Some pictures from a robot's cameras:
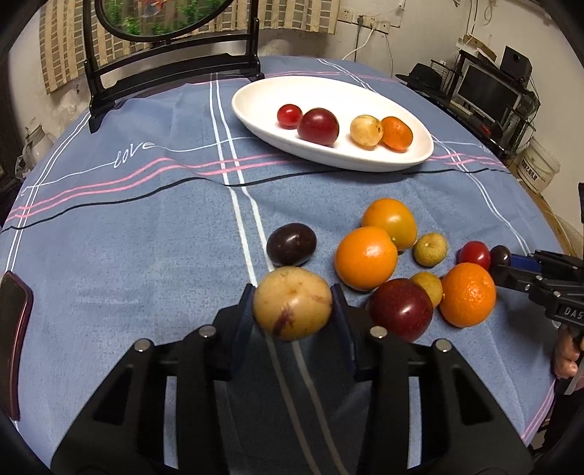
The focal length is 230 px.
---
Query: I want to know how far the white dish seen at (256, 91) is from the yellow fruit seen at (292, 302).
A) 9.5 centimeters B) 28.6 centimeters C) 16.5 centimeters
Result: B
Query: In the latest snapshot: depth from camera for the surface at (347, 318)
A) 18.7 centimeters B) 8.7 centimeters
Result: B
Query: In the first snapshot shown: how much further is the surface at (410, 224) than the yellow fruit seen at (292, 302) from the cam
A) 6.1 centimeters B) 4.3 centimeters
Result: B
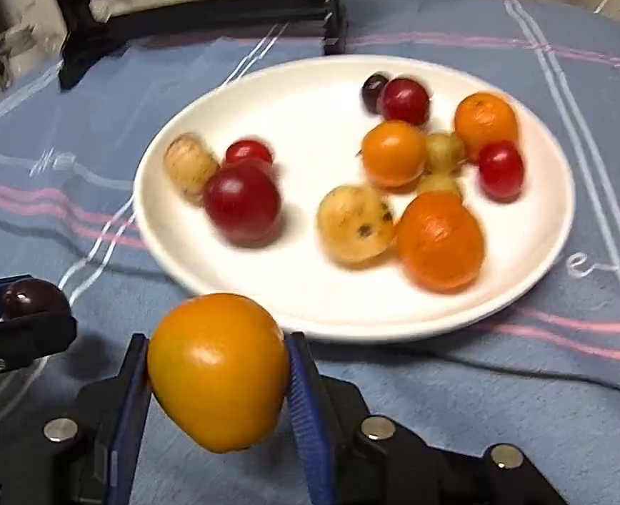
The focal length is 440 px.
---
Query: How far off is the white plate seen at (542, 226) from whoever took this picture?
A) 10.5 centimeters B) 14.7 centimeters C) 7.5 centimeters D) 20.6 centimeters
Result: D
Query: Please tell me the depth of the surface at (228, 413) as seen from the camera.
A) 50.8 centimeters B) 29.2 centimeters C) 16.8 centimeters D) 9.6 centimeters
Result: D
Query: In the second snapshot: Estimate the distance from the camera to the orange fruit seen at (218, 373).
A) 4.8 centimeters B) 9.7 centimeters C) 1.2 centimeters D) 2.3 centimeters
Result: B
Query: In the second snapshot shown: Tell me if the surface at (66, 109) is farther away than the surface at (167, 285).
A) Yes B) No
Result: A
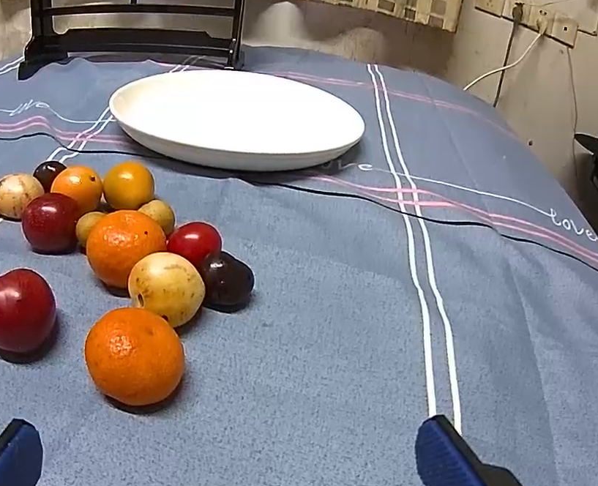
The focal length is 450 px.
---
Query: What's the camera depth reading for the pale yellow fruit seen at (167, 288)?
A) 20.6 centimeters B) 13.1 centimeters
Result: A
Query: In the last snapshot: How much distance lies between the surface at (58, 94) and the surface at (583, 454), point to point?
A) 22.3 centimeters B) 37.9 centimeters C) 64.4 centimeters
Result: C
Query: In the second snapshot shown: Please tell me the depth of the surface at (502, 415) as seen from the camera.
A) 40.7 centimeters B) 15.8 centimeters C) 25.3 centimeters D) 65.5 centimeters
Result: B
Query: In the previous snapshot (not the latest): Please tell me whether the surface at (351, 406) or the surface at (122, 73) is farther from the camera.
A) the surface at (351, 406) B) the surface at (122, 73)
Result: B
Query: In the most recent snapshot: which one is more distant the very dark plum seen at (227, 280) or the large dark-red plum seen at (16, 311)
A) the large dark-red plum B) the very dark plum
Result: B
